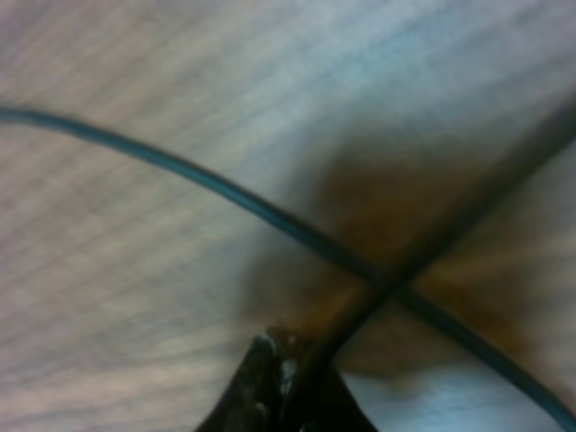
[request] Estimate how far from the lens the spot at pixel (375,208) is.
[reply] About 9.3 cm
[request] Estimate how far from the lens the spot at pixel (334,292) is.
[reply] About 9.8 cm
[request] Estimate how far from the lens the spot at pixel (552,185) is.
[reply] About 8.3 cm
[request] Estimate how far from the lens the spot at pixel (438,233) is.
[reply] About 9.0 cm
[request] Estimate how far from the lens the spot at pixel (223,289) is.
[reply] About 10.6 cm
